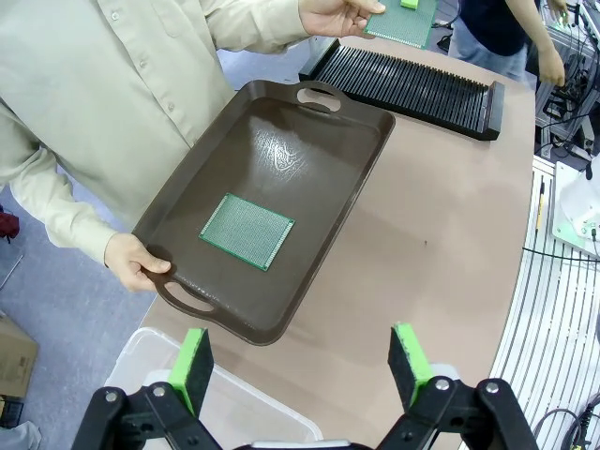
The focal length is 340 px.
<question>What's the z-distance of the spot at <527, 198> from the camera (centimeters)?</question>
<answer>Looks like 58.4 cm.</answer>
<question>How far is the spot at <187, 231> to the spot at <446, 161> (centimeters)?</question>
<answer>~51.2 cm</answer>
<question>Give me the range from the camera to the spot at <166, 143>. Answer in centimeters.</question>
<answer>The depth is 54.2 cm.</answer>
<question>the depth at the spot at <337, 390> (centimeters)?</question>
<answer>Around 48.8 cm.</answer>
